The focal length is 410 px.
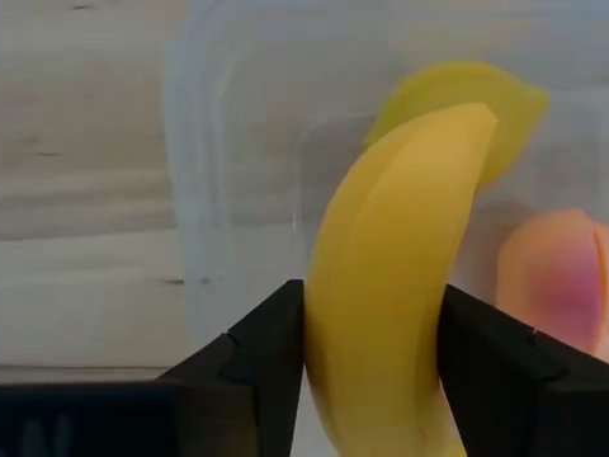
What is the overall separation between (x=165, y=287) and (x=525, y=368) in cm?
13.9

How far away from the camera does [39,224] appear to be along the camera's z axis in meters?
0.17

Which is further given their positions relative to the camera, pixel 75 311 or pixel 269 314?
pixel 75 311

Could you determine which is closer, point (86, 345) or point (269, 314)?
point (269, 314)

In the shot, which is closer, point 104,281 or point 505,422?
point 505,422

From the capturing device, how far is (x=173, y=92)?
0.508ft

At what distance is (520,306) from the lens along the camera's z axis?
133 millimetres

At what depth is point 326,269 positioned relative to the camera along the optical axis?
3.42 inches

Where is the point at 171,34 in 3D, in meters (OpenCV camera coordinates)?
(-0.048, -0.070, 0.151)

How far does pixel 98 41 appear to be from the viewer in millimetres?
153

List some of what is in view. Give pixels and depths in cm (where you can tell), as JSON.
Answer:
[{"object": "red-peach round fruit", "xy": [581, 286], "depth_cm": 11.9}, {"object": "yellow lemon", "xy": [495, 92]}, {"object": "yellow banana", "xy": [385, 279], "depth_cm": 8.3}]

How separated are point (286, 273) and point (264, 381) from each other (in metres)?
0.10

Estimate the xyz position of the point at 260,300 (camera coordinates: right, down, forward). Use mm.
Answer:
(-17, 29, 167)

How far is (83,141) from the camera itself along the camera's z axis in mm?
159

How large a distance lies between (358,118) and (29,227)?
0.13 m

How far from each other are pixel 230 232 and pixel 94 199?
5.3cm

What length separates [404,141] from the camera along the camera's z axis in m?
0.09

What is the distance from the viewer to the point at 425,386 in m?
0.09
